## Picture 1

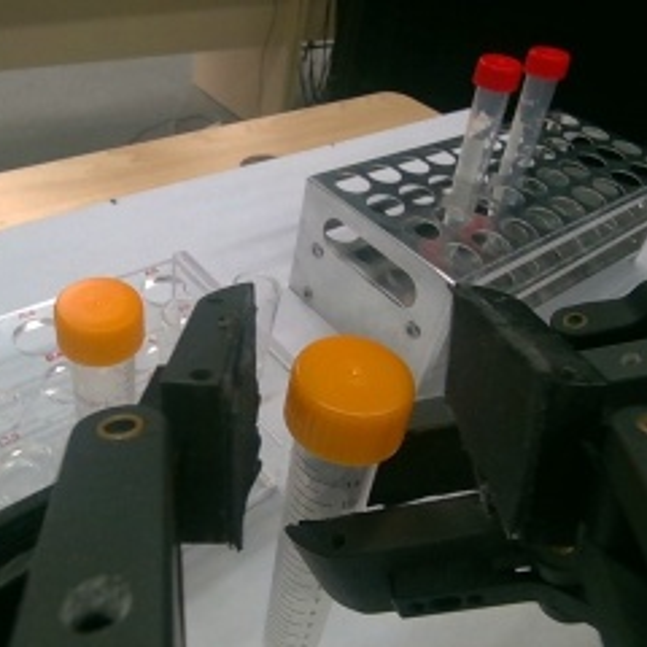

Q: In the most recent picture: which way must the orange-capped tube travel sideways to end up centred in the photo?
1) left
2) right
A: 2) right
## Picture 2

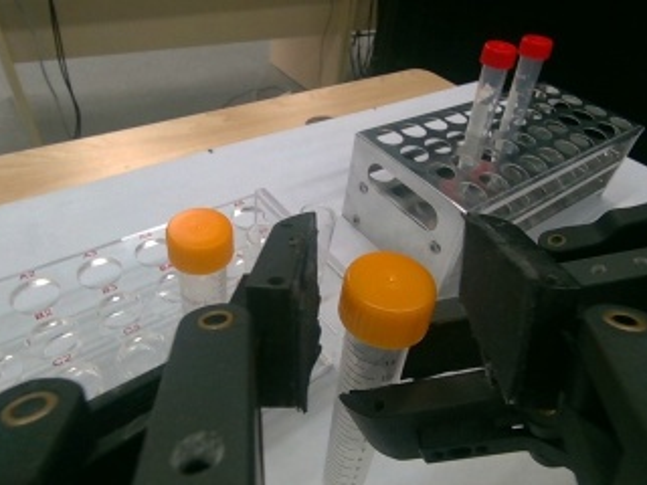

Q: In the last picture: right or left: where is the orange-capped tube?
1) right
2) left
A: 2) left
